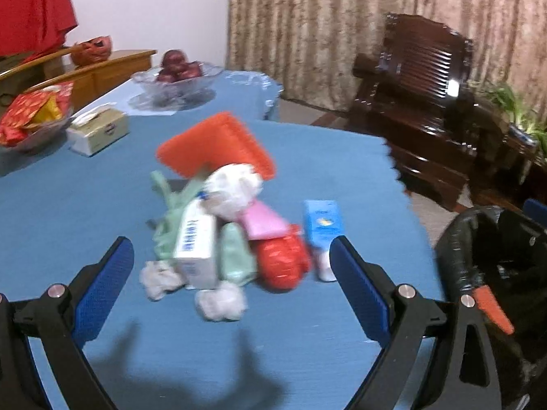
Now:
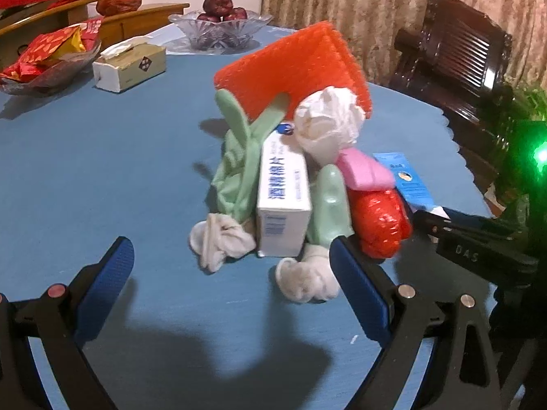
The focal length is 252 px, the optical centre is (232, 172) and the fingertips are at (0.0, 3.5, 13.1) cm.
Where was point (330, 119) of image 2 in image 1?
[224, 192]
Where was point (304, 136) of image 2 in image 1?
[212, 203]
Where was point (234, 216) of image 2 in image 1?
[167, 262]
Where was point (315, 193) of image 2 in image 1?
[221, 244]
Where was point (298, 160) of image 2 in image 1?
[208, 221]
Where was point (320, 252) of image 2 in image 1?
[224, 285]
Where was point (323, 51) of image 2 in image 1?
[226, 135]
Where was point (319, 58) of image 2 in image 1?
[223, 140]
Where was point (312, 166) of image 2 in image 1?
[221, 223]
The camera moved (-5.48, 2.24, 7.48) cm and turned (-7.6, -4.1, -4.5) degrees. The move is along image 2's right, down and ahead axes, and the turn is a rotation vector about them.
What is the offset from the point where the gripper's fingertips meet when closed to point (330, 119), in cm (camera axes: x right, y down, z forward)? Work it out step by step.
Same point in image 1: (224, 192)
Lens distortion: too large to triangulate
Depth: about 15.0 cm
Right of the camera: about 6.3 cm
Down from the camera: about -3.4 cm
From the fingertips = (right, down, depth) - fingertips = (6.3, -3.4, 15.0) - (0.0, 3.5, 13.1) = (6.3, -6.9, 1.9) cm
Would closing now pinch that exact spot? no
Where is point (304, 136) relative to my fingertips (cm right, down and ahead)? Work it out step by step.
Same point in image 1: (212, 203)
Lens distortion: small
Corrected for the turn = (212, 203) rotated by (7.6, 4.1, 4.5) degrees = (229, 168)
Shift in x = 229 - 304 = -75 px
Pixels from centre = 229 - 232 = -3 px
Depth = (focal length * move right - pixels from centre * move ahead) / shift = (252 * (-5.48) - (-3) * 7.48) / (-75) = (-1380.96 - (-22.44)) / (-75) = -1358.52 / (-75) = 18.1 cm
Right of the camera: about 5.4 cm
Down from the camera: about -2.7 cm
From the fingertips = (right, down, depth) - fingertips = (5.4, -2.7, 18.1) - (0.0, 3.5, 13.1) = (5.4, -6.2, 5.0) cm
Would closing now pinch that exact spot? no
